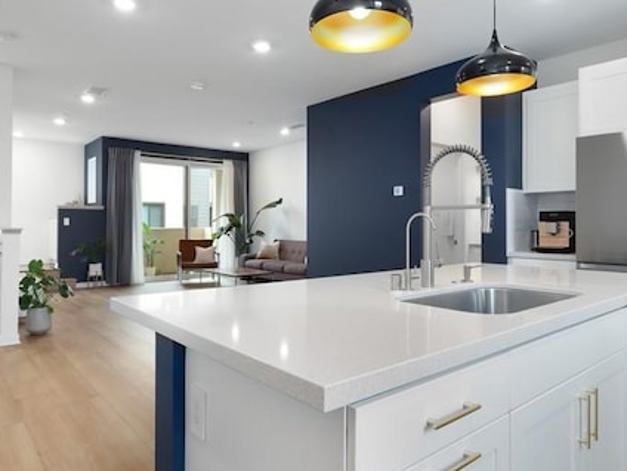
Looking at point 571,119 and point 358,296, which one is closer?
point 358,296

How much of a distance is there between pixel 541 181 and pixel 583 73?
3.29 ft

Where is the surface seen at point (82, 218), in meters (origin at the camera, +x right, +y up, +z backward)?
(-3.96, 0.30, -7.76)

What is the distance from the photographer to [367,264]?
543 centimetres

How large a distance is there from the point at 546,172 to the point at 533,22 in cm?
133

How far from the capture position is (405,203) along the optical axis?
4.92 meters

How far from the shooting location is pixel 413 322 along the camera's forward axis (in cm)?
116

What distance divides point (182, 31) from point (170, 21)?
19 cm

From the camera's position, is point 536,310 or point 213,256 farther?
point 213,256

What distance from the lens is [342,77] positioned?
488 cm

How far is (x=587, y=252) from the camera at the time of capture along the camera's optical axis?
3444mm

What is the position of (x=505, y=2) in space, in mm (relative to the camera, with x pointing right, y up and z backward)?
(1337, 1630, -3147)

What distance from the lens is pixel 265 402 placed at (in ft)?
3.18

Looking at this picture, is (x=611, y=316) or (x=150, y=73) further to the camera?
(x=150, y=73)

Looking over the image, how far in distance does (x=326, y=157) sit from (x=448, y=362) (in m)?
5.24

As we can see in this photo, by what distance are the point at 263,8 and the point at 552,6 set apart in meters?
2.06

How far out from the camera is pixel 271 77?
15.7ft

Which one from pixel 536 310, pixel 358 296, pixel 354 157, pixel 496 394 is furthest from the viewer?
pixel 354 157

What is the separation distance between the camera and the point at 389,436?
829 millimetres

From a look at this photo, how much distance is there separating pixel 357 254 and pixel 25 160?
20.6 feet

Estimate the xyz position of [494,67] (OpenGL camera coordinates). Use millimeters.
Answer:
(769, 715, -1922)

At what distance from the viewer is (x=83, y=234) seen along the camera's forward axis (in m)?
7.77

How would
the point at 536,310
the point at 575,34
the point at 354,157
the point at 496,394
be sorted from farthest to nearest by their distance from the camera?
the point at 354,157
the point at 575,34
the point at 536,310
the point at 496,394
